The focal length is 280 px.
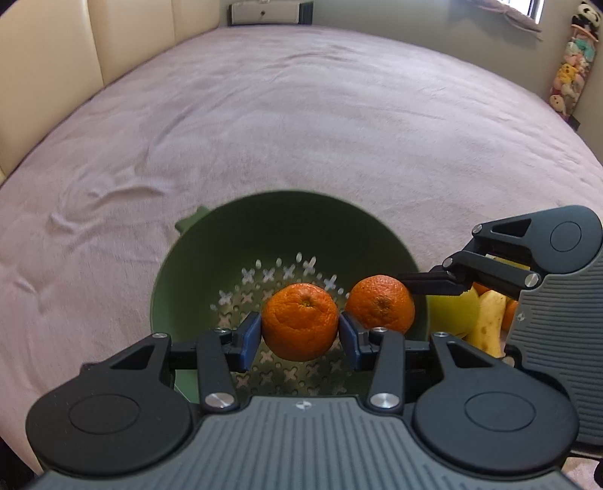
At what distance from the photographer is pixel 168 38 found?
0.835m

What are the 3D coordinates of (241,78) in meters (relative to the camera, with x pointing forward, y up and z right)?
(0.604, 0.441, -0.156)

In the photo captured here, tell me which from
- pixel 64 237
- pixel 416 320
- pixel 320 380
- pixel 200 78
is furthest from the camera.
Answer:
pixel 200 78

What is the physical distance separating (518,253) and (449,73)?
104.1 cm

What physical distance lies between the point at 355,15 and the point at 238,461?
7.471ft

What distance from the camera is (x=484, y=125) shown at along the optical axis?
53.9 cm

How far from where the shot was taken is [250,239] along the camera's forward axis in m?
0.259

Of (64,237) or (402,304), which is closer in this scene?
(402,304)

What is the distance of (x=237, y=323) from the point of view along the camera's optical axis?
9.84 inches

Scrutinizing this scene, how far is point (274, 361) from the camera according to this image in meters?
0.231

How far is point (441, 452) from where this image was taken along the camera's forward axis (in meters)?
0.041

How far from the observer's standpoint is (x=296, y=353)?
5.27 inches

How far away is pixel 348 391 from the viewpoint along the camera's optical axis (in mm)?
212

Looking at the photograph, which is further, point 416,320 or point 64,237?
point 64,237

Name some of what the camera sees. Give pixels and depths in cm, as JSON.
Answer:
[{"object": "green colander", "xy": [181, 287], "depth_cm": 20.7}]

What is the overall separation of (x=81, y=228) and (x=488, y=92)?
1.193 metres

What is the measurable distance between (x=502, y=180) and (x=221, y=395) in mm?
541

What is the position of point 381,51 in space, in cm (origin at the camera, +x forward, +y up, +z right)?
(85.1, 77.1, 30.0)
